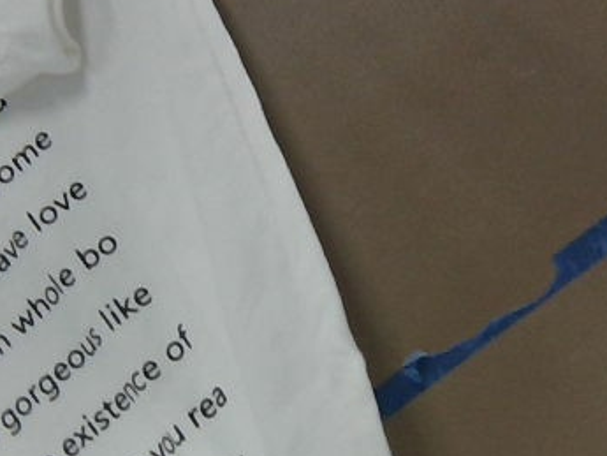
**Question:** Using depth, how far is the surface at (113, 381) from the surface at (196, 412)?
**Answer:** Close to 0.030 metres.

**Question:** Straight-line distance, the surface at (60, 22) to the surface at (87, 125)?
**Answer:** It's about 0.040 metres.

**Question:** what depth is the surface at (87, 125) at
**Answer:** About 0.282 metres from the camera.

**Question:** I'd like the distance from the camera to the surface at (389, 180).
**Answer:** Its depth is about 0.267 metres.

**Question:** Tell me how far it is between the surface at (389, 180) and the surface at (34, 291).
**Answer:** Around 0.125 metres, point to point.

